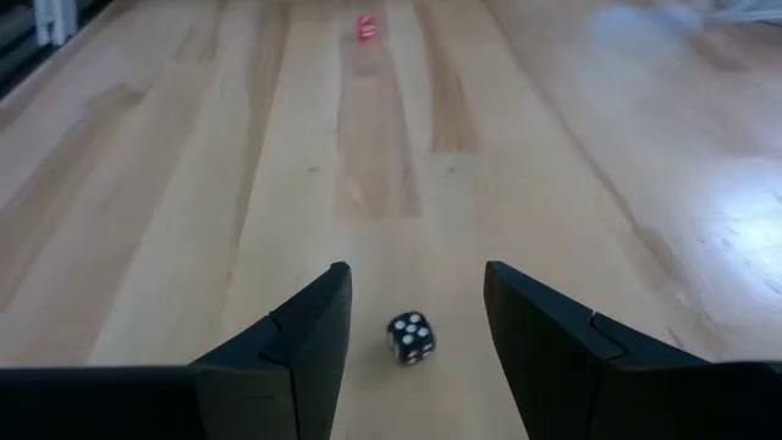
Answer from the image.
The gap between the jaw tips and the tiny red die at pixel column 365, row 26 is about twenty-nine centimetres.
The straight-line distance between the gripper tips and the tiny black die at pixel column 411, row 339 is four centimetres.
